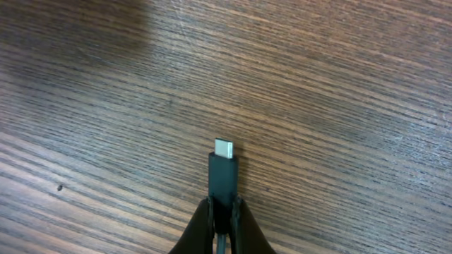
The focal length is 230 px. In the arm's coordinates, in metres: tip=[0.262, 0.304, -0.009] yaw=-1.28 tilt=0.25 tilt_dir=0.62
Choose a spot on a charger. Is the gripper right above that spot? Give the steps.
Charger: pixel (222, 173)
Where the gripper would land: (223, 210)
Offset right in the image ≈ 0.000 m
Offset up in the image ≈ 0.017 m
Image right, in the arm's axes = (cos(yaw), sin(yaw)) = (cos(-1.28), sin(-1.28)) = (0.287, -0.958)
Image up, in the arm's axes = (-sin(yaw), cos(yaw)) = (0.958, 0.287)
Move = offset right × image right + offset up × image up = 0.000 × (0.287, -0.958) + 0.017 × (0.958, 0.287) = (0.016, 0.005) m
Goal = tip + move = (0.262, 0.304) + (0.016, 0.005) = (0.278, 0.309) m
Length of the move = √(0.016² + 0.005²) = 0.017 m
Lined up (within 0.02 m)? 0.017 < 0.02, so yes
